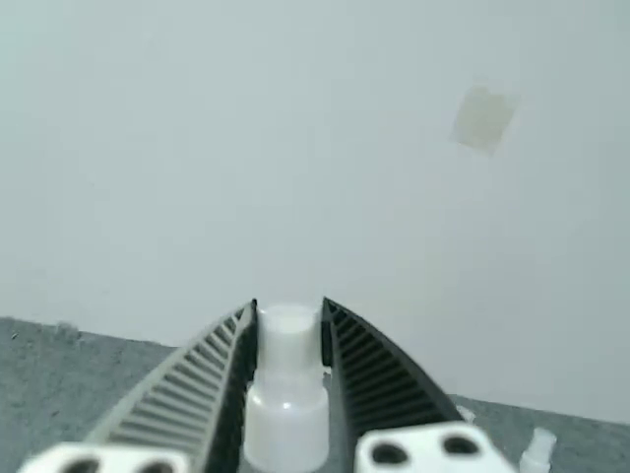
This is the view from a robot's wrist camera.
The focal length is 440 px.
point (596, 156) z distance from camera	53.0 centimetres.
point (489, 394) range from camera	62.6 centimetres.
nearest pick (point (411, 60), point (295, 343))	Point (295, 343).
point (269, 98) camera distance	47.9 centimetres.
